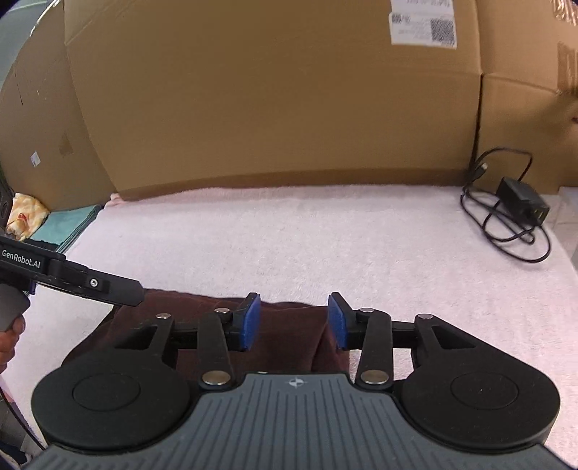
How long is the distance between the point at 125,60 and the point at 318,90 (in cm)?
30.9

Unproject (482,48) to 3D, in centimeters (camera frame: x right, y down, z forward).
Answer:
(21.7, -22.0, 20.1)

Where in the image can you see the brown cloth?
[289,346]

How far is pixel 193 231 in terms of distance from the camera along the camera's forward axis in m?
0.363

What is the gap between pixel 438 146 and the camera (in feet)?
1.023

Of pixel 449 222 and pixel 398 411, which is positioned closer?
pixel 398 411

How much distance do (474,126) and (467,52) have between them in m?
0.099

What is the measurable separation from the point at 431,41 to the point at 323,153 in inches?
8.42

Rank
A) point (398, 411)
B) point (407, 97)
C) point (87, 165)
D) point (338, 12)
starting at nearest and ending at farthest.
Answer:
point (398, 411) → point (338, 12) → point (407, 97) → point (87, 165)

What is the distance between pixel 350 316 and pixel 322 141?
29.3 centimetres

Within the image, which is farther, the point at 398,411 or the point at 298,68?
the point at 298,68

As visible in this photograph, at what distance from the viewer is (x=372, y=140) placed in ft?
1.088

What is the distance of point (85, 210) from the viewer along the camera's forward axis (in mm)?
548

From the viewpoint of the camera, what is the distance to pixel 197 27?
0.253 m

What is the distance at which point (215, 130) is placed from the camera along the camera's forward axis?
365 millimetres

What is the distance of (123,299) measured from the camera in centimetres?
15.1

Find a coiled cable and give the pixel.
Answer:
[510, 239]

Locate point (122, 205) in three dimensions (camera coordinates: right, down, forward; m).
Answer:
(-0.377, -0.066, 0.491)

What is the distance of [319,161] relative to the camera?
0.375m
